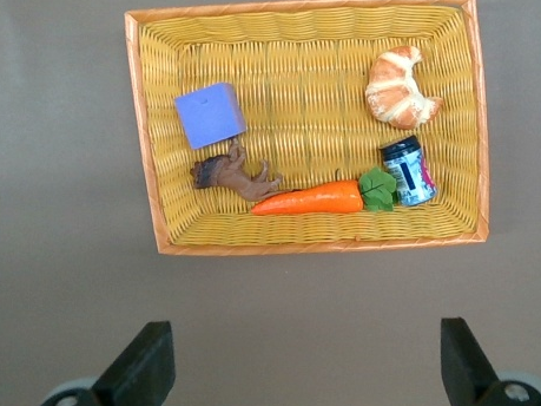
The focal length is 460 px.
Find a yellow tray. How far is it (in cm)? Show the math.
Location: (149, 130)
Edge pixels: (139, 137), (486, 116)
Span in the image = sqrt((486 - 139)**2 + (137 - 116)**2) = 348 px
Physical span ~ 39.1 cm
Depth = focal length * physical span / span in the image = 460 * 39.1 / 348 = 51.7 cm
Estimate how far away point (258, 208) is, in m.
0.571
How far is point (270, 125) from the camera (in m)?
0.571
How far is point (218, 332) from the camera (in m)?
0.604
